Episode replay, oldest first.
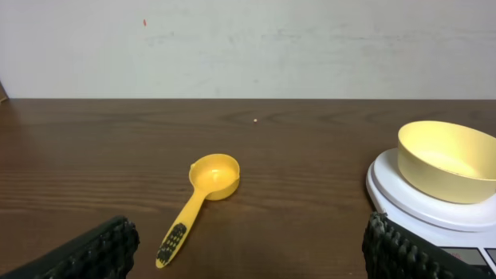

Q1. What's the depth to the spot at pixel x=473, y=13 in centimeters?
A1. 52.7

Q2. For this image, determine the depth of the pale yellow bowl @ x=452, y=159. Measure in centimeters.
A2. 32.4

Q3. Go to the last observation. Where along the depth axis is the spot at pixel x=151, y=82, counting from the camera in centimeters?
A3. 59.2

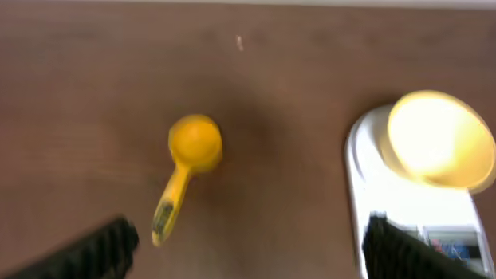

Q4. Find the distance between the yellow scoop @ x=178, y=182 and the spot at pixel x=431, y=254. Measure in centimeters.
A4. 29.4

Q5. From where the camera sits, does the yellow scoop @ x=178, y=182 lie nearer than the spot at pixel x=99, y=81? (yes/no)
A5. Yes.

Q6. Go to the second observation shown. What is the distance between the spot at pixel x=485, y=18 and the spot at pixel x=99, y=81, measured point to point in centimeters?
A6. 70.4

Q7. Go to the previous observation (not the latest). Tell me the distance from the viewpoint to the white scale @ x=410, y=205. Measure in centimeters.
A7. 27.5

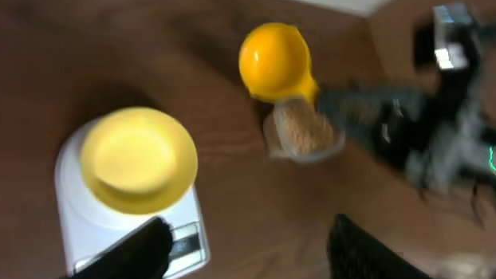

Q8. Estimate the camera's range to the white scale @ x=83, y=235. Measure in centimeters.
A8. 28.3

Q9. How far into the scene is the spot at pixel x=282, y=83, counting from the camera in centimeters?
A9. 24.2

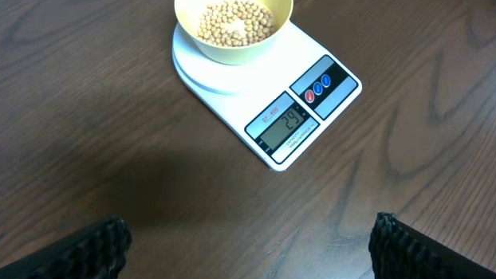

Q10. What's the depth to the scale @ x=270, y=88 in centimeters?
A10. 29.3

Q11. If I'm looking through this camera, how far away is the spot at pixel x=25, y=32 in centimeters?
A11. 34.8

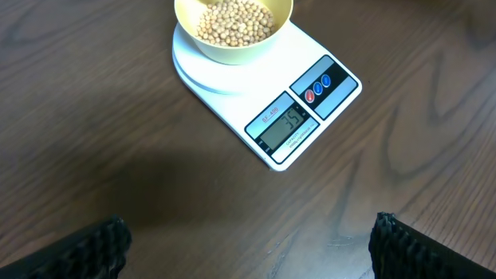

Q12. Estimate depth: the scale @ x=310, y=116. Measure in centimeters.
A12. 28.7

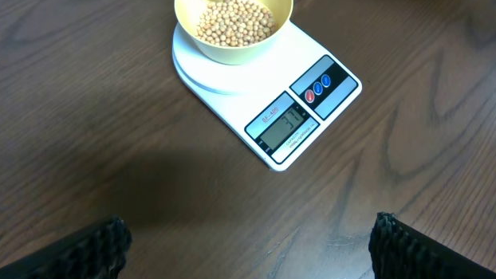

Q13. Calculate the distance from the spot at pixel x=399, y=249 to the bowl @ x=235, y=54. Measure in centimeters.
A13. 21.9

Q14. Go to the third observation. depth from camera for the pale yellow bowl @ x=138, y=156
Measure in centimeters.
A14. 31.3

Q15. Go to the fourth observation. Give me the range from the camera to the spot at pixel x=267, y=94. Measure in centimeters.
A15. 29.1

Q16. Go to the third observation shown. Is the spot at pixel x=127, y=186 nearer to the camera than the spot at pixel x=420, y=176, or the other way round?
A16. spot at pixel x=420, y=176

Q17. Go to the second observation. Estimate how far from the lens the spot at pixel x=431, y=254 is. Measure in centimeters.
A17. 6.4

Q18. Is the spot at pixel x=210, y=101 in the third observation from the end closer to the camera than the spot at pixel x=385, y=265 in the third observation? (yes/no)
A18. No.

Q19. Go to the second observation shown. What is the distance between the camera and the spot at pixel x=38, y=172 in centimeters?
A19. 33.1

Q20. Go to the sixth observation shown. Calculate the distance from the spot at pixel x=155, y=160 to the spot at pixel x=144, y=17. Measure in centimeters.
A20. 20.8

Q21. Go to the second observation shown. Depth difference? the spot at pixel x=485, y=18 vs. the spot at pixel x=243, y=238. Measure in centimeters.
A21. 18.3

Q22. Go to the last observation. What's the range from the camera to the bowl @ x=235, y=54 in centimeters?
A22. 25.3

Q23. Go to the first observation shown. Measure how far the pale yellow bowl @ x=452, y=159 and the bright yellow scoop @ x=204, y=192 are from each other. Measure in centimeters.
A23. 31.7

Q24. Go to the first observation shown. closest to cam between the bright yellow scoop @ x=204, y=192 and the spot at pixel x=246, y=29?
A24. bright yellow scoop @ x=204, y=192

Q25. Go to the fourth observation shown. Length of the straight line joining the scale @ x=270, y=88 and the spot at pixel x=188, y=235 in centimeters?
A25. 17.9

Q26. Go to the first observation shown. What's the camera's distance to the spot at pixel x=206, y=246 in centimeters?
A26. 26.6

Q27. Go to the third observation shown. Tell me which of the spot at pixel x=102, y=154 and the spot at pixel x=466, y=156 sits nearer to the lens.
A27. spot at pixel x=466, y=156

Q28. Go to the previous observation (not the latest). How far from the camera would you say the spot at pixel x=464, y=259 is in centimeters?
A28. 6.2

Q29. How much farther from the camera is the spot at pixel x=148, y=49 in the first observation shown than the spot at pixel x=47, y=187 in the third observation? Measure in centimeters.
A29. 26.1

